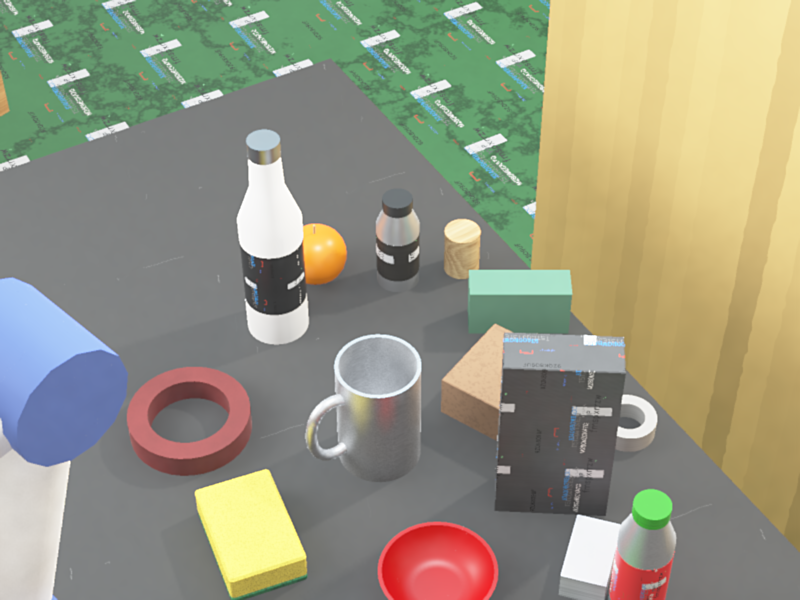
A grasp on the roll of tape at x=192, y=452 requires a jaw opening of about 0.11 m.
Seen from the camera, the box at x=558, y=422 lies at a depth of 1.29 m.
For the box at x=558, y=422, the width is 0.10 m.
